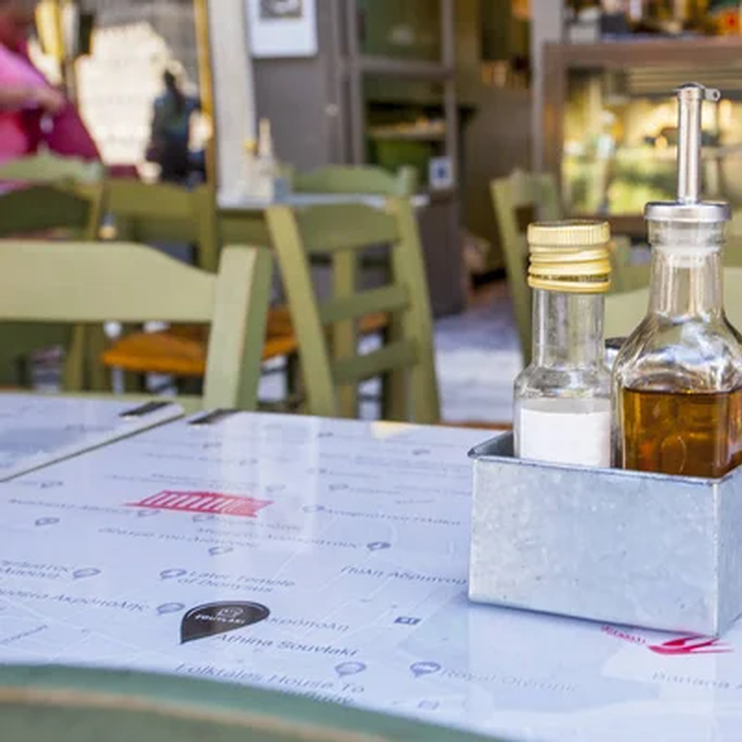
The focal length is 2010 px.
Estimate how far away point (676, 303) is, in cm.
91.5
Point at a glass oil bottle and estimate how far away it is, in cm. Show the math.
Position in the image: (685, 336)
Edge pixels: (685, 473), (689, 84)
Size in the image = √((689 − 685)² + (473 − 84)²) = 389 px
True size ≈ 17.7 cm
Distance from the camera = focal length × true size / size in the image = 2010 × 17.7 / 389 = 91.5 cm
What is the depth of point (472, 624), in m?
0.914
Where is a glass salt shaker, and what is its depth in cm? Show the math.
Position in the image: (566, 347)
Edge pixels: (562, 462), (570, 221)
Size in the image = √((570 − 562)² + (462 − 221)²) = 241 px
True size ≈ 11.1 cm
Distance from the camera = focal length × true size / size in the image = 2010 × 11.1 / 241 = 92.6 cm
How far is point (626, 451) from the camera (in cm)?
92.6
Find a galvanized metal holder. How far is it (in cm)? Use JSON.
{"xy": [627, 538], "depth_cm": 89.8}
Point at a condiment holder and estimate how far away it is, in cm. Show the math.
Position in the image: (635, 436)
Edge pixels: (616, 622), (679, 88)
Size in the image = √((679 − 616)² + (622 − 88)²) = 538 px
True size ≈ 24.4 cm
Distance from the camera = focal length × true size / size in the image = 2010 × 24.4 / 538 = 91.2 cm
